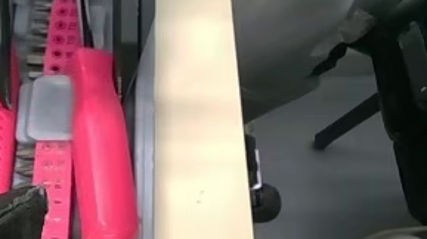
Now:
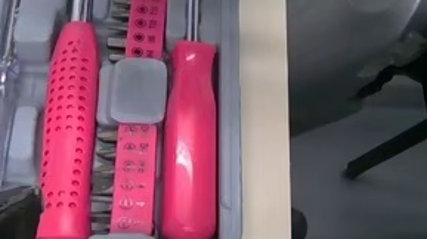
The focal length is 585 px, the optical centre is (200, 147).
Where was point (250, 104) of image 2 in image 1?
[171, 113]
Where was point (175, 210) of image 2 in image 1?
[93, 222]
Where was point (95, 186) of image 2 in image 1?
hidden
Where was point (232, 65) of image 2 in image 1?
[149, 78]
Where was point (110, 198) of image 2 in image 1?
hidden
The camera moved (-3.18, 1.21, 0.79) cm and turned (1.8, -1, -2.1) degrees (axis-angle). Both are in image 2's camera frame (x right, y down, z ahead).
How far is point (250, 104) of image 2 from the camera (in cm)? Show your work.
Match in image 1: (171, 113)
Lens distortion: small
With the camera's turn undone = (171, 113) rotated by (-1.8, 1, 2.1) degrees = (182, 131)
Shift in x = 182 − 250 = -68 px
Pixels from centre = 182 − 200 = -18 px
Depth = (focal length × move right − pixels from centre × move ahead) / shift = (585 × (-3.18) − (-18) × 0.79) / (-68) = (-1860.3 − (-14.22)) / (-68) = -1846.08 / (-68) = 27.1 cm
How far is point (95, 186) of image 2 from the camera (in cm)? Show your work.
Match in image 1: hidden, so can't triangulate
Estimated depth ≈ 23.4 cm
